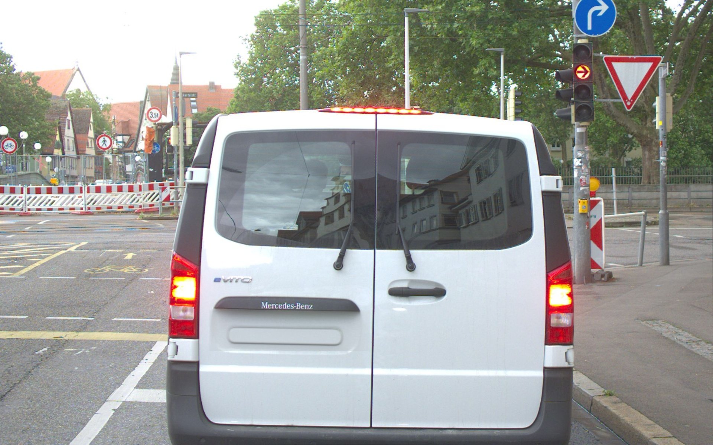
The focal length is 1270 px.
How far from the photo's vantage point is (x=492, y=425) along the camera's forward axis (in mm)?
5446

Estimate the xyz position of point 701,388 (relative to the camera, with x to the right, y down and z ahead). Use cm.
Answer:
(249, 121, 912)

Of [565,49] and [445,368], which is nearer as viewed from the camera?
[445,368]

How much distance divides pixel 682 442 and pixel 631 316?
22.3 ft

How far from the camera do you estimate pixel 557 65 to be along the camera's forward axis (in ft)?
162

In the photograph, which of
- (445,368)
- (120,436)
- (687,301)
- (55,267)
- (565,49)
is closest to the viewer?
(445,368)

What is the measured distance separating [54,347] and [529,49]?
4043 centimetres

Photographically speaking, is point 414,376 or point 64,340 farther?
point 64,340

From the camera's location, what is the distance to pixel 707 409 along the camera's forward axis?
27.4 feet

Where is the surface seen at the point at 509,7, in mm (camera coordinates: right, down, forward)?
(5125, -6887, 41969)

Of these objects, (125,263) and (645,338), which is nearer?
(645,338)

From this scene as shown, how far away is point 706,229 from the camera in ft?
98.4

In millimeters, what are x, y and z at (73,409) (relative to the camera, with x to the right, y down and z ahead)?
(-1862, 1269, 8446)

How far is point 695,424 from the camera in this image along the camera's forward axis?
7874 mm

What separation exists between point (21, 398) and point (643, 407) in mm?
4229

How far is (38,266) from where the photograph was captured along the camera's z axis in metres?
19.9

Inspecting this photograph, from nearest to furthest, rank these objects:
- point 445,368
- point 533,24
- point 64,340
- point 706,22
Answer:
point 445,368
point 64,340
point 533,24
point 706,22

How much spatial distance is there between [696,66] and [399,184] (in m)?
46.1

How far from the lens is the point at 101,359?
10.8 m

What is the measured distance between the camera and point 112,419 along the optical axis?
8.23 meters

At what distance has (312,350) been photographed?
212 inches

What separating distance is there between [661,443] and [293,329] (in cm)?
285

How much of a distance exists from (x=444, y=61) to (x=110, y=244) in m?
21.0
